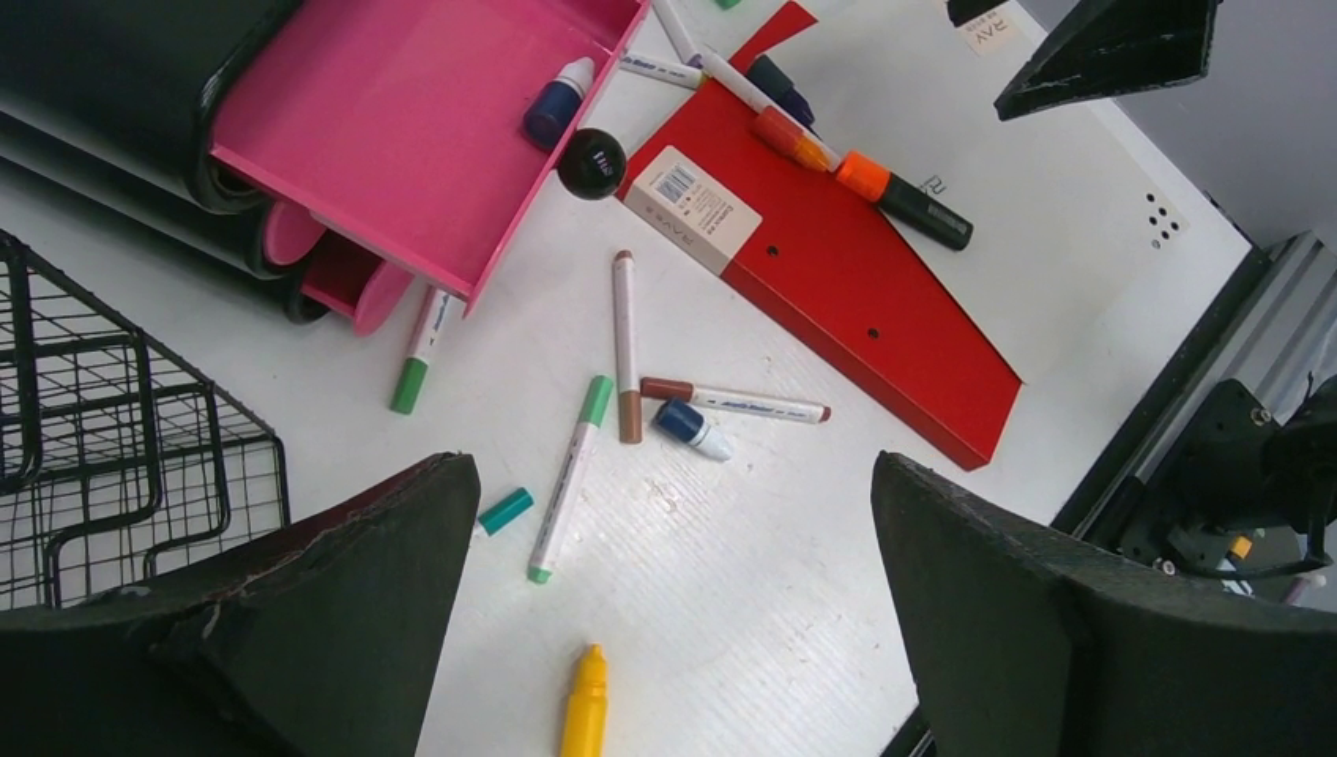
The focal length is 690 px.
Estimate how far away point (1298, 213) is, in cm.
61.9
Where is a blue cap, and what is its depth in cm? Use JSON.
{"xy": [517, 503], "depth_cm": 37.7}
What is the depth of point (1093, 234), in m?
0.527
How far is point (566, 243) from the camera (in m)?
0.436
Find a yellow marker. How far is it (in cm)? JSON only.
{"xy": [587, 705], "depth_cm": 35.0}
